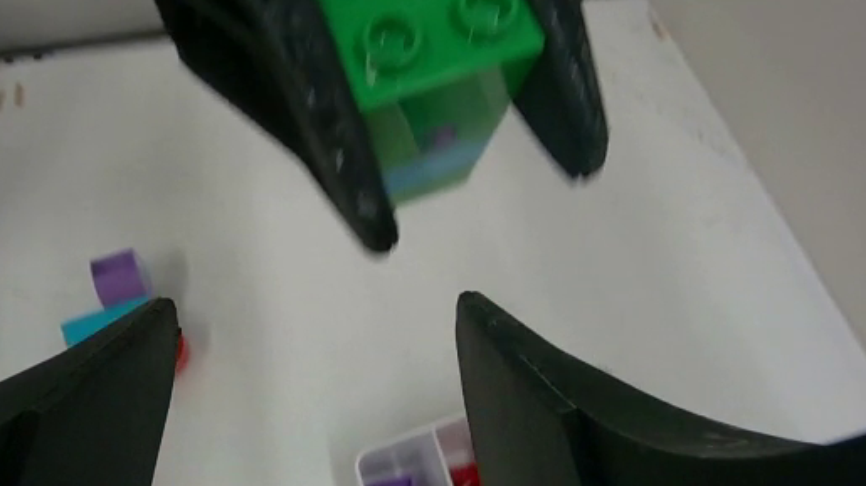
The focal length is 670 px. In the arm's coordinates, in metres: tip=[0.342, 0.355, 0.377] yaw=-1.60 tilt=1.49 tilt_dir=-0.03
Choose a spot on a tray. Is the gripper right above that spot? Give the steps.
Tray: pixel (390, 481)
Where the gripper would land: (316, 310)
Offset right in the image ≈ 0.053 m
Offset up in the image ≈ 0.038 m (measured in the arm's xy plane; from this camera angle, the point appears below the landing spot)
Image right, in the arm's axes = (cos(yaw), sin(yaw)) = (cos(-1.60), sin(-1.60)) = (-0.029, -1.000)
Image up, in the arm's axes = (-sin(yaw), cos(yaw)) = (1.000, -0.029)
Move = offset right × image right + offset up × image up = 0.053 × (-0.029, -1.000) + 0.038 × (1.000, -0.029) = (0.036, -0.054) m
Goal = tip + move = (0.342, 0.355) + (0.036, -0.054) = (0.378, 0.301) m
Distance to move = √(0.036² + (-0.054)²) = 0.065 m
Lined up (within 0.02 m)? 0.065 ≥ 0.02, so no
